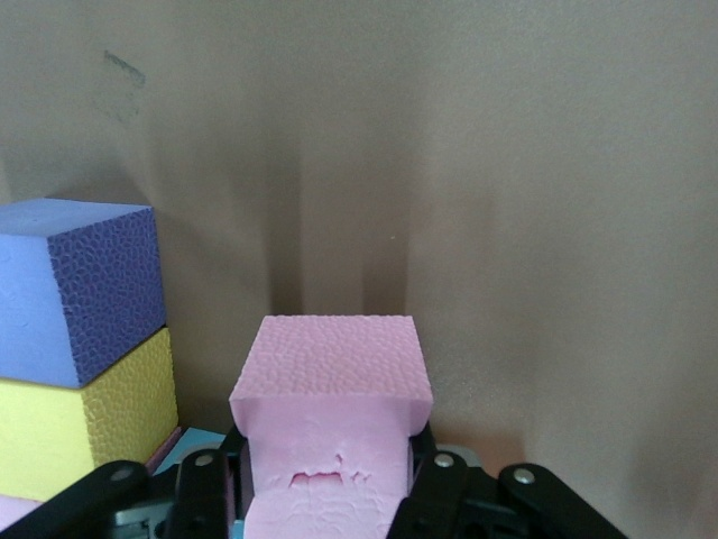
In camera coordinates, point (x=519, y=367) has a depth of 200 mm.
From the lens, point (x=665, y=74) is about 157 mm away.
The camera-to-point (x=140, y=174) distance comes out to 198 mm.
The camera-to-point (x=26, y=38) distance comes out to 186 mm.
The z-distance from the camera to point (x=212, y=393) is 230 mm.
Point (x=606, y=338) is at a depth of 190 mm.
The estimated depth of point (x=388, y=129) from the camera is 176 mm.
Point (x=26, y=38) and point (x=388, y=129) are 161 mm apart.
